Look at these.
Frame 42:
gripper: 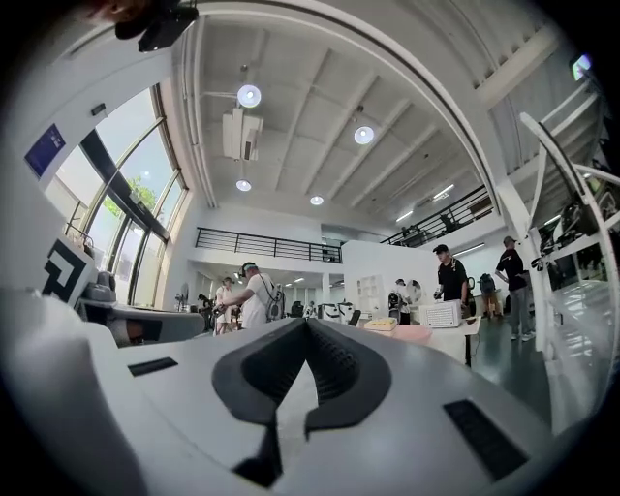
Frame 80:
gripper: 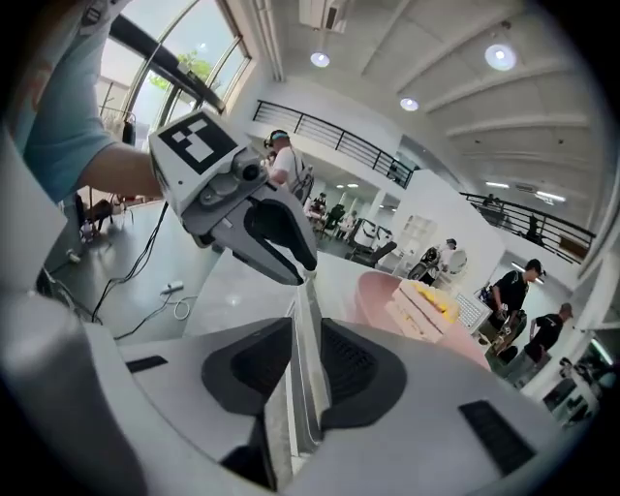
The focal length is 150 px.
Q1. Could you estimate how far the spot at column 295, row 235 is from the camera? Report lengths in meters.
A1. 0.16 metres.

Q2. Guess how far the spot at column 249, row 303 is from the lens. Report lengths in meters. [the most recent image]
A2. 0.43 metres.

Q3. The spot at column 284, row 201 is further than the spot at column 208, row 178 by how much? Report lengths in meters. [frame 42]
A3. 2.12 metres.

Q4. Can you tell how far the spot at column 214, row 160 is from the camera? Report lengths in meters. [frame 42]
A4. 4.08 metres.

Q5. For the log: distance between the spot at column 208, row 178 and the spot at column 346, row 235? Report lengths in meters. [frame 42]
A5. 6.21 metres.

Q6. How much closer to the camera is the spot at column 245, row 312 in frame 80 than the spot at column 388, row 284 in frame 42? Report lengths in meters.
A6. 3.49 metres.

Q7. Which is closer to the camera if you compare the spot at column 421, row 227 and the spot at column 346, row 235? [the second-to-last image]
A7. The spot at column 421, row 227.

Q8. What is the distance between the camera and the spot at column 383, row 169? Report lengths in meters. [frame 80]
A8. 4.60 metres.

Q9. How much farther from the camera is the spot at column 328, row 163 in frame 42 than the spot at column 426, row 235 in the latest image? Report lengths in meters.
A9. 1.51 metres.

